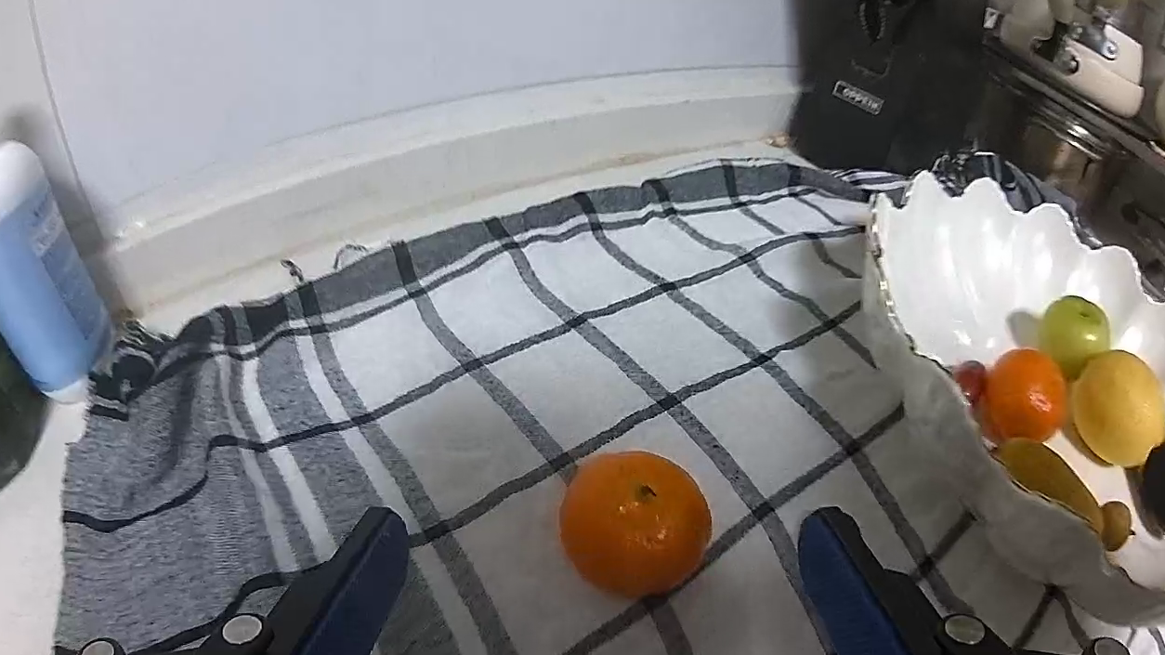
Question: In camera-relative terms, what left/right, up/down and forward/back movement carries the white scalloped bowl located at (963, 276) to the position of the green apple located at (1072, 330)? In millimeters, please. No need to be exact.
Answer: 46 millimetres right, 33 millimetres down and 50 millimetres back

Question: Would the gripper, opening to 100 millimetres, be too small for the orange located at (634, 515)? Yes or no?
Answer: no

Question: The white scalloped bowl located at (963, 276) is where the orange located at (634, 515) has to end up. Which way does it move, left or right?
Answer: right

